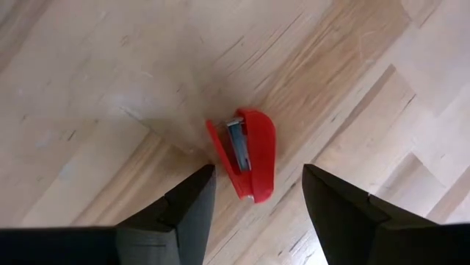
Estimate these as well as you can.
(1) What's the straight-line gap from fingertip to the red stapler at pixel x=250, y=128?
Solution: 2.6 centimetres
